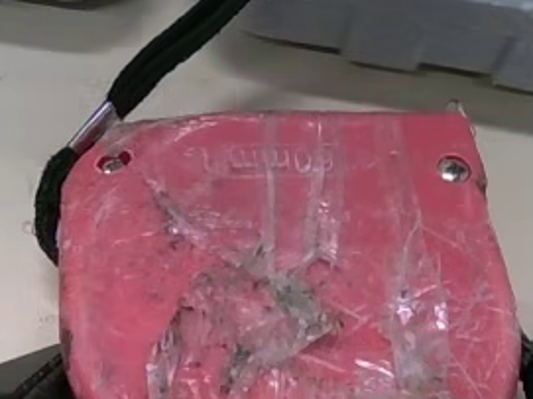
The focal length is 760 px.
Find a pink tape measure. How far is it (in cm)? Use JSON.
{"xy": [286, 329], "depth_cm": 8.5}
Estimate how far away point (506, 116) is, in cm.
12.6
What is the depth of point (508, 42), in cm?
11.5
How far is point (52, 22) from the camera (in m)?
0.128
